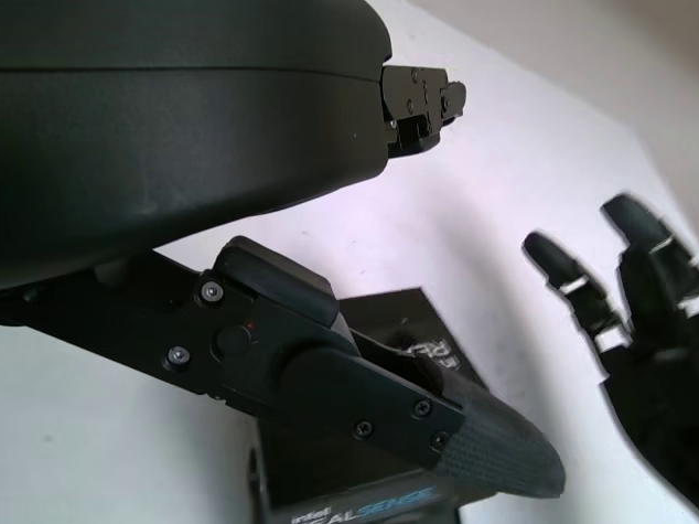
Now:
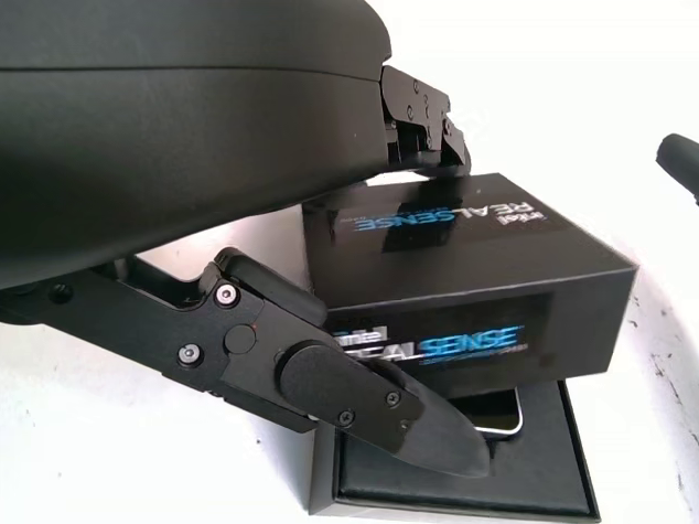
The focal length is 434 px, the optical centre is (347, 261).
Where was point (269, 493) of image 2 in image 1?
out of view
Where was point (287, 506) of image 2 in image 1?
out of view
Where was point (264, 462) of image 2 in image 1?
out of view
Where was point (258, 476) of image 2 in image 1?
out of view
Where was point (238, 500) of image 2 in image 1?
out of view
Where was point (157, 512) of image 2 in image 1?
out of view
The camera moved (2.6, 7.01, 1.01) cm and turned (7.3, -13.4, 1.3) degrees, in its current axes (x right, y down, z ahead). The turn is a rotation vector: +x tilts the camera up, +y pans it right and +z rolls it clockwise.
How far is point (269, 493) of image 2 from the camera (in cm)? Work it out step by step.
Match in image 1: out of view, so can't triangulate
Depth ≈ 15.6 cm
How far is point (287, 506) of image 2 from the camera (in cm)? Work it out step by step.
Match in image 1: out of view, so can't triangulate
Depth ≈ 15.5 cm
